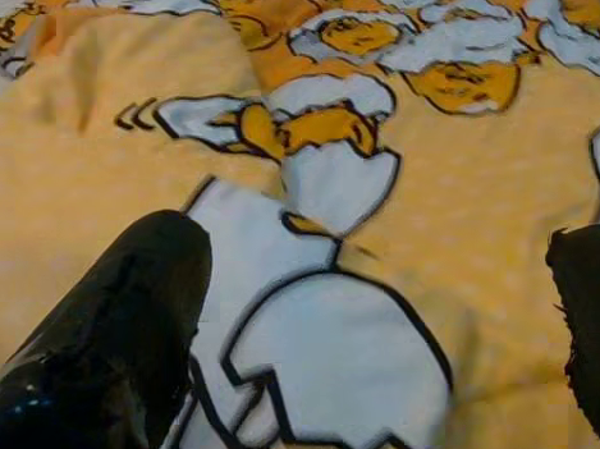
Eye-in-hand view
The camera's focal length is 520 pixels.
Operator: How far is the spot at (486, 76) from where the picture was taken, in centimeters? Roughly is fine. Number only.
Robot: 54
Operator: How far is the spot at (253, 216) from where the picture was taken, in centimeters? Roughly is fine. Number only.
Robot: 32
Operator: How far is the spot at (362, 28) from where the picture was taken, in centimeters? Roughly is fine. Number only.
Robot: 70
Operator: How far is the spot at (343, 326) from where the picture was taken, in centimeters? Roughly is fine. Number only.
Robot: 27
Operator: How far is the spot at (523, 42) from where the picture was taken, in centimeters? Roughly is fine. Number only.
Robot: 60
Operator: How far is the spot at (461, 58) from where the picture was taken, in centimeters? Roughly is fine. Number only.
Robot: 58
